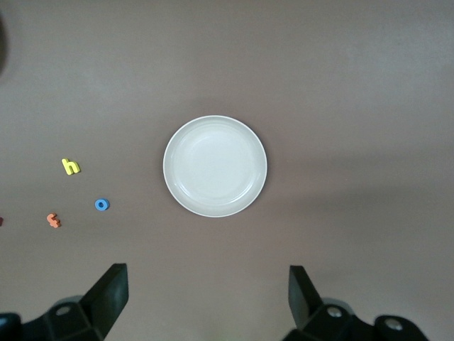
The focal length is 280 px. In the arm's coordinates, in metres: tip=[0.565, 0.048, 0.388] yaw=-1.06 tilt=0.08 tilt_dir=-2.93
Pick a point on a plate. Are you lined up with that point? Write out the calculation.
Plate: pixel (215, 158)
Spot straight below the gripper: (225, 165)
Offset right in the image ~ -0.020 m
Offset up in the image ~ 0.015 m
Image right, in the arm's axes = (cos(yaw), sin(yaw)) = (cos(-1.06), sin(-1.06)) = (0.489, -0.872)
Image up, in the arm's axes = (-sin(yaw), cos(yaw)) = (0.872, 0.489)
Move = offset right * image right + offset up * image up = -0.020 * (0.489, -0.872) + 0.015 * (0.872, 0.489) = (0.003, 0.025) m
Target = tip + move = (0.565, 0.048) + (0.003, 0.025) = (0.568, 0.073) m
Distance to move = sqrt(0.003**2 + 0.025**2) = 0.025 m
Lined up (within 0.02 m)? 0.025 >= 0.02, so no
